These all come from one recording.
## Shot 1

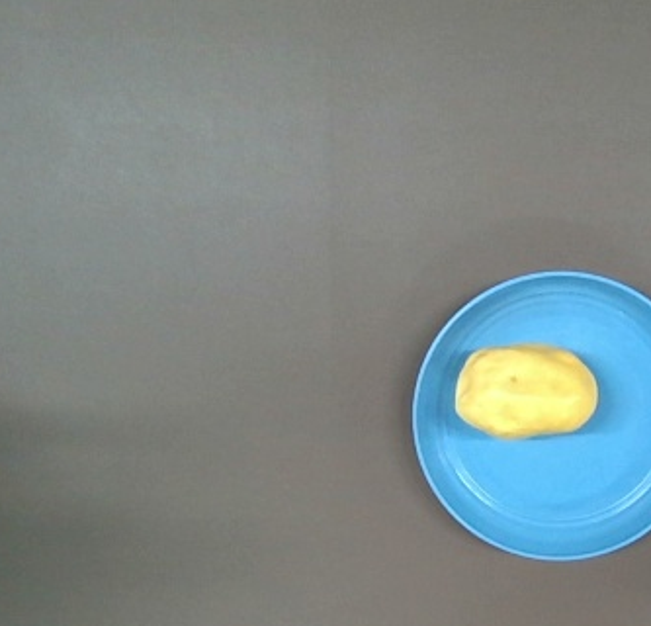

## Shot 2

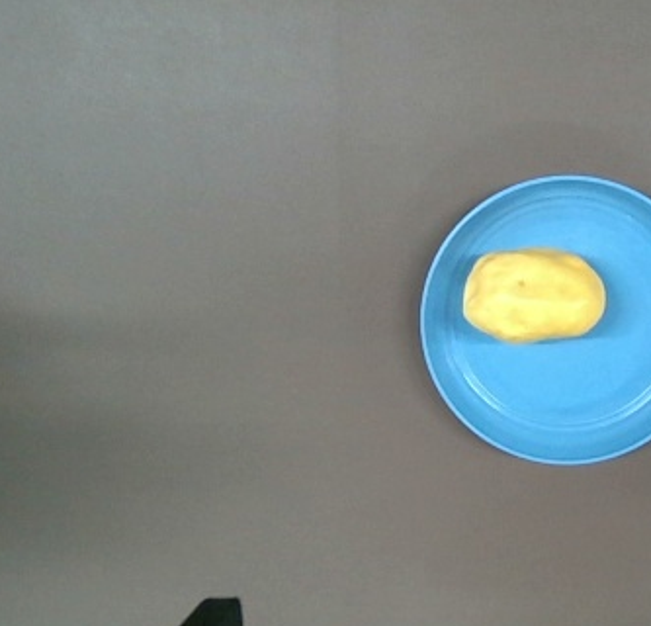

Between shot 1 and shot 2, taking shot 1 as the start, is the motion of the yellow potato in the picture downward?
No.

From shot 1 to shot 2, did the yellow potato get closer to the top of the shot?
Yes.

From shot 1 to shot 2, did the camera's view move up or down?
Down.

